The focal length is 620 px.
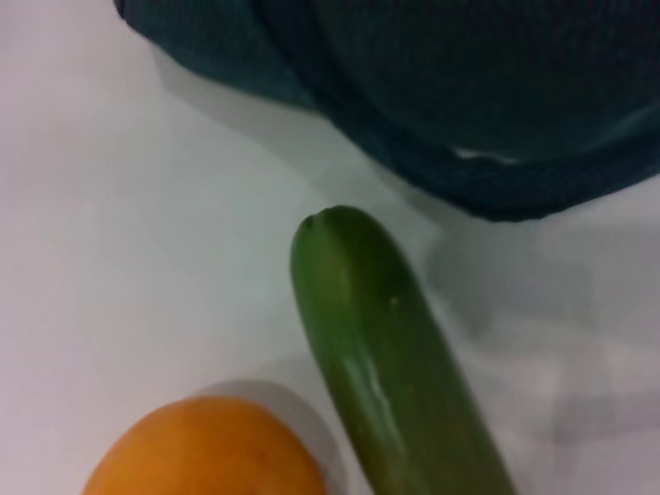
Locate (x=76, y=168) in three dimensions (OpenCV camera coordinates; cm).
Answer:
(-11.9, -3.7, 28.7)

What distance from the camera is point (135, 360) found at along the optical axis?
0.876 feet

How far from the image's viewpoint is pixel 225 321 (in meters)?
0.267

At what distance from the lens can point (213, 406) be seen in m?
0.222

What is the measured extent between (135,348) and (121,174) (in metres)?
0.079

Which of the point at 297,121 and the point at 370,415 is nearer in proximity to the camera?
the point at 370,415

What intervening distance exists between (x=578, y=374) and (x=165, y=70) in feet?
0.738

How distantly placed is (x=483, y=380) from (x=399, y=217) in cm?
7.6

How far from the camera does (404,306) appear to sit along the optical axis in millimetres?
206

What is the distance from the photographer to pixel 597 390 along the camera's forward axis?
250mm

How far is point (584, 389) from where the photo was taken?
25.1cm

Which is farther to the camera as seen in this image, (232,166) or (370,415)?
(232,166)

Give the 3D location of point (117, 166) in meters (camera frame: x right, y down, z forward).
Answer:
(-0.100, -0.038, 0.286)

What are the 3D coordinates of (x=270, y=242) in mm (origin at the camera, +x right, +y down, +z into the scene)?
(-29, -3, 273)

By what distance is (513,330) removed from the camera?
0.257 meters

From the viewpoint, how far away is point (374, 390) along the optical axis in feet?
0.646

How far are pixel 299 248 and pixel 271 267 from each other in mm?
51

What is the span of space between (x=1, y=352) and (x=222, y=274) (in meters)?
0.102

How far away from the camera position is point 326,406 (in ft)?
0.843

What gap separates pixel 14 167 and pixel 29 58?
53mm

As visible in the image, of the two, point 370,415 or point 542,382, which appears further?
point 542,382
